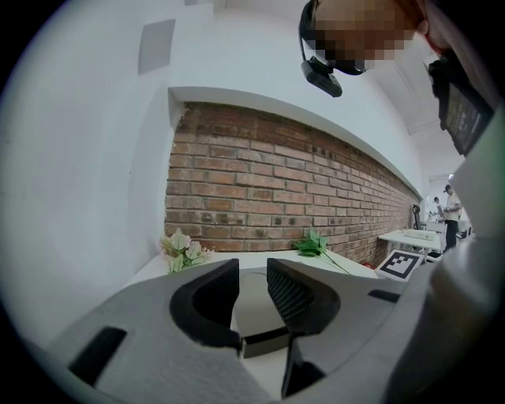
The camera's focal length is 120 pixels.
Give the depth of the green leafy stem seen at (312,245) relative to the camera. 48.3 centimeters
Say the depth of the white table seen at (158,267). 29.2 centimeters
